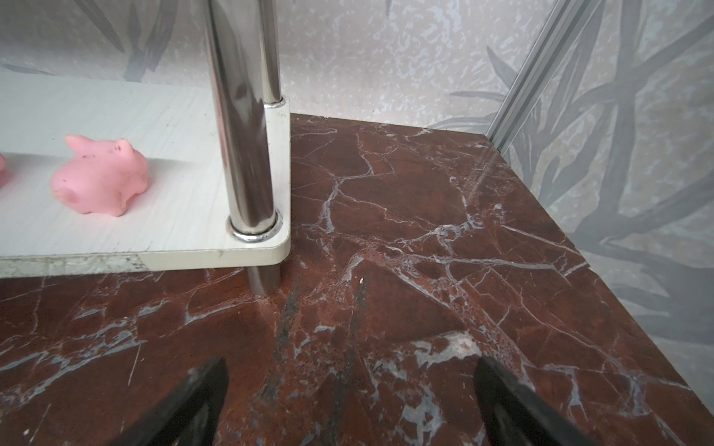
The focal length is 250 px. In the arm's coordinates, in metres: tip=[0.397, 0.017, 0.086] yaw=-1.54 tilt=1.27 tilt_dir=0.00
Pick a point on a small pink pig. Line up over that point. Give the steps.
Small pink pig: at (102, 177)
Where the gripper would land: (328, 417)
Offset right in the picture ≈ -0.125 m
Offset up in the picture ≈ 0.075 m
Picture right, in the arm's axes = (cos(yaw), sin(yaw)) = (cos(-1.54), sin(-1.54)) = (0.031, -1.000)
Picture up, in the arm's axes = (-sin(yaw), cos(yaw)) = (1.000, 0.031)
Move = offset right × picture right + offset up × picture up = -0.125 × (0.031, -1.000) + 0.075 × (1.000, 0.031) = (0.071, 0.127) m
Target = tip + move = (0.397, 0.017) + (0.071, 0.127) = (0.468, 0.144) m
Length of the move = √(0.071² + 0.127²) = 0.145 m
Lined up before the move (within 0.02 m)? 0.145 ≥ 0.02, so no
